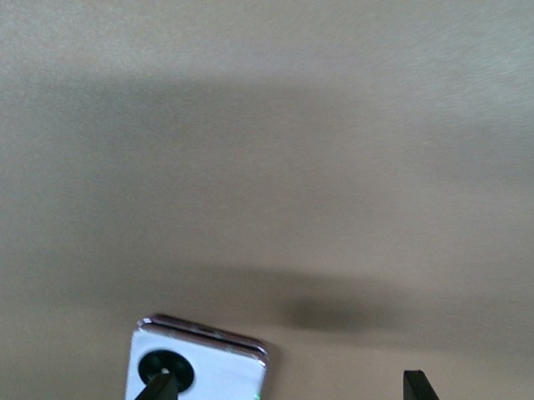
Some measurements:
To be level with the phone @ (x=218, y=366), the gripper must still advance 40 mm.
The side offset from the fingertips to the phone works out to 41 mm to the left.
